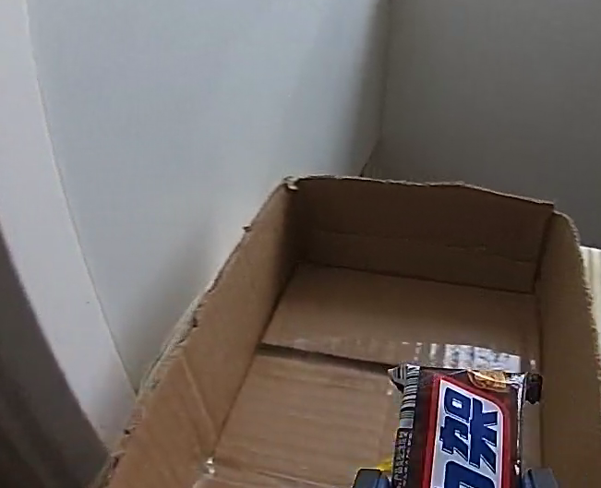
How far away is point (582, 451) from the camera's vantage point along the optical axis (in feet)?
0.609

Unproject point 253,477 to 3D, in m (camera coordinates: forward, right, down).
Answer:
(0.236, -0.024, 0.100)

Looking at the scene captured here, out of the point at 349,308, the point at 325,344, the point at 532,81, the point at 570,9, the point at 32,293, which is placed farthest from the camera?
the point at 532,81

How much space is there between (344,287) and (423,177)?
53.3 centimetres

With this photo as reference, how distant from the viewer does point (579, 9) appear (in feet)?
2.051

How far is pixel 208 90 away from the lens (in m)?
0.311

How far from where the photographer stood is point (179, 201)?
0.301 meters

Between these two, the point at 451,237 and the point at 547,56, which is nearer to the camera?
the point at 451,237

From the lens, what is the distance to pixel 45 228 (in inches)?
7.53

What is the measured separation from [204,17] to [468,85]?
0.532m

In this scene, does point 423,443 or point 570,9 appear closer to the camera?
point 423,443

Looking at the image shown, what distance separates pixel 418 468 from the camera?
0.347 ft

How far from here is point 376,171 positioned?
854 mm

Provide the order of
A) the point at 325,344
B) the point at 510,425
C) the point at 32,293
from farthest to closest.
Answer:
the point at 325,344, the point at 32,293, the point at 510,425

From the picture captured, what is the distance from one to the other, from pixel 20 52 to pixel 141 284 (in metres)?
0.137

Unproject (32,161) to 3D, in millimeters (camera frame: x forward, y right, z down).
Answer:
(179, -93, -31)

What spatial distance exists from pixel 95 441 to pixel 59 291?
73 mm

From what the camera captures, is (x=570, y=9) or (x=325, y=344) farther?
(x=570, y=9)

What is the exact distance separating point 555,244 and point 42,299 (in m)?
0.258

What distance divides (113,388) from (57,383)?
1.43 inches

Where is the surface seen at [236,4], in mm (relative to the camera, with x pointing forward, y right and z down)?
(320, -45, -143)

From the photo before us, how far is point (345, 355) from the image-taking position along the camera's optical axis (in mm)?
290

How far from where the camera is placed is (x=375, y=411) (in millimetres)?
261
